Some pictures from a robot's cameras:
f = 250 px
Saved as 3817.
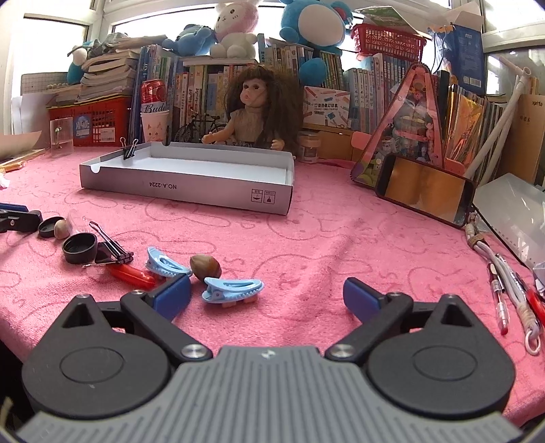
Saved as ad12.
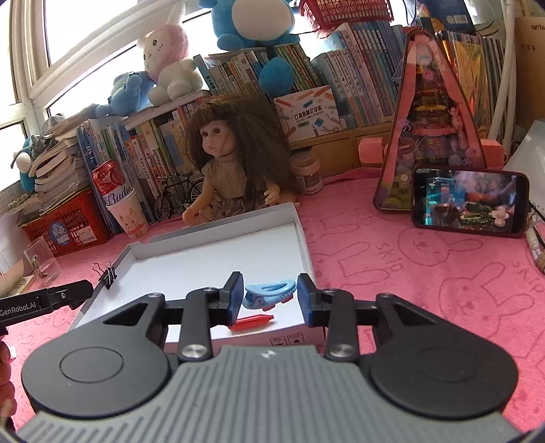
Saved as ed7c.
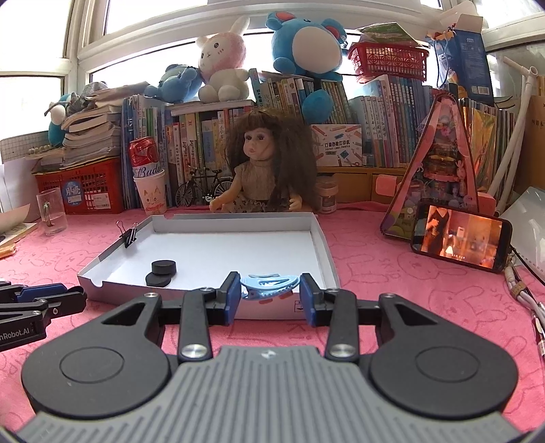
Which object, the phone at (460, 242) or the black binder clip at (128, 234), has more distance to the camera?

The black binder clip, by depth.

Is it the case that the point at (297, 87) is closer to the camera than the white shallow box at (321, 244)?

Nope

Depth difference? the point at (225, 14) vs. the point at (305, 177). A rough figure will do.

It's 11 cm deeper.

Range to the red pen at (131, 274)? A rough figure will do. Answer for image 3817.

I'd say 15 cm.

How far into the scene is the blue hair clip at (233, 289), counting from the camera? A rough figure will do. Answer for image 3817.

15 cm or so.

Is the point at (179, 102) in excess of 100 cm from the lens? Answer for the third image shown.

Nope

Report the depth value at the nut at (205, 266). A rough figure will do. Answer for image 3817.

16 cm or so.

